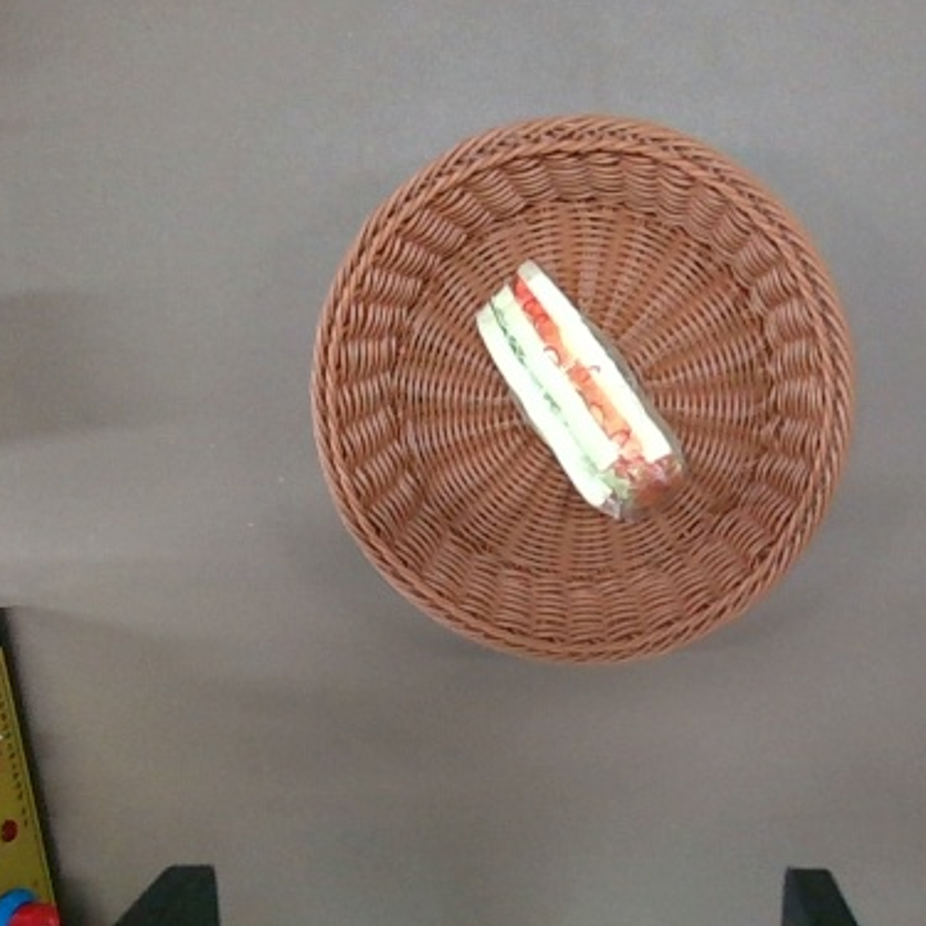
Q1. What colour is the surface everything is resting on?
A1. The surface is grey.

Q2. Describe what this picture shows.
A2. A wrapped sandwich lies in a round wicker basket on a plain surface, with part of a yellow object at the left edge and two dark gripper tips at the bottom.

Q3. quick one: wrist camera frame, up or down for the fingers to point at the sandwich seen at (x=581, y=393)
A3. up

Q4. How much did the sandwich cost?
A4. I can't tell the sandwich's price from the photo.

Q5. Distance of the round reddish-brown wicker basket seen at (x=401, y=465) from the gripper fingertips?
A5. ~43.2 cm

